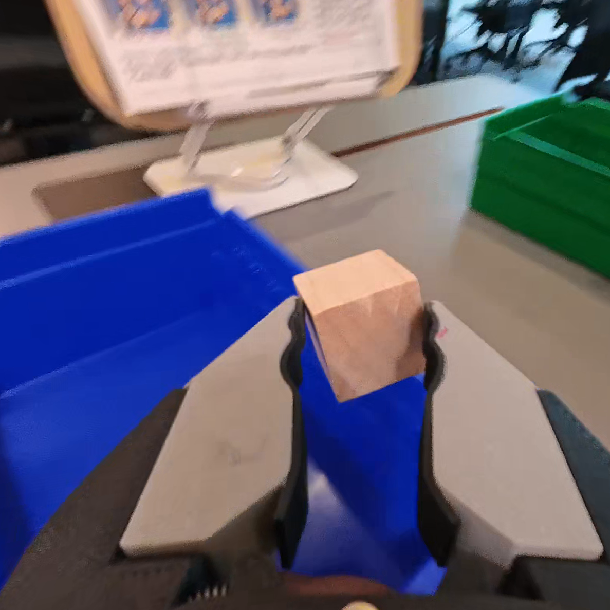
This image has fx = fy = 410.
depth order the wooden cube at pixel [365, 328] vs the blue bin at pixel [32, 317] - farther ... The blue bin.
closer to viewer point [351, 57] vs the white stand at pixel [245, 168] ... Point [351, 57].
range to point [597, 32] ... 1.84 m.
point [86, 336] camera range ... 0.33 m.
point [162, 118] z-depth ... 0.37 m.
point [6, 51] distance from viewpoint ... 1.52 m.
